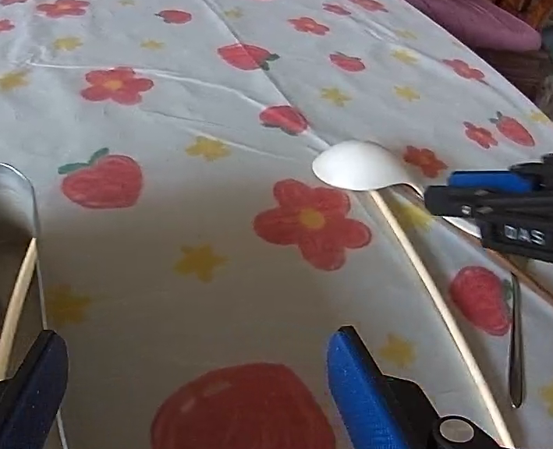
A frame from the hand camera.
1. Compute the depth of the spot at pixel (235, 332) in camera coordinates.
0.222 m
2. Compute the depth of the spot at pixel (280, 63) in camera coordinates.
0.408 m
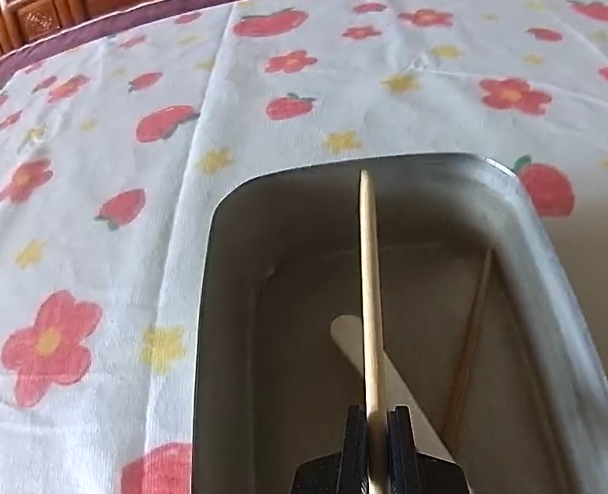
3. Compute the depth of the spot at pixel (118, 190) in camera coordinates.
0.306 m
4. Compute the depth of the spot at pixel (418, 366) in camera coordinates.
0.186 m
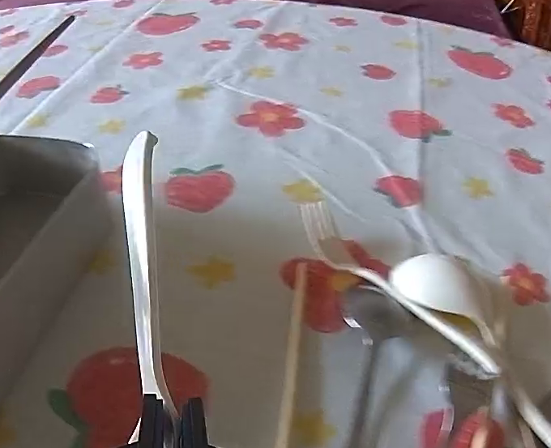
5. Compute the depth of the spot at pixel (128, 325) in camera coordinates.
0.262 m
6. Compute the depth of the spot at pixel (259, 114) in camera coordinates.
0.419 m
